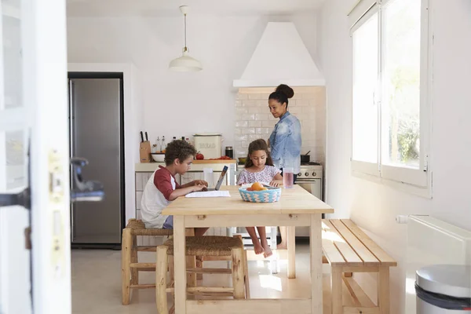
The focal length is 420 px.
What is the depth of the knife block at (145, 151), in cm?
496.9
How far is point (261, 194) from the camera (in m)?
2.480
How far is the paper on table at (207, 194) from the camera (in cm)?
284.2
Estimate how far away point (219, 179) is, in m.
3.041
